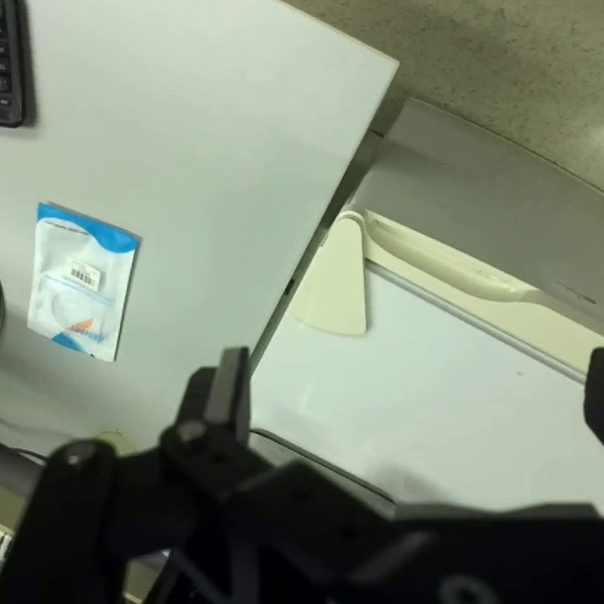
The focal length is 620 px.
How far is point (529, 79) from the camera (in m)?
1.16
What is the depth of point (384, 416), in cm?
58.1
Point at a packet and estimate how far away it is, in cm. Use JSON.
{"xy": [80, 285], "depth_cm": 72.9}
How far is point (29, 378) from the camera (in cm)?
81.9
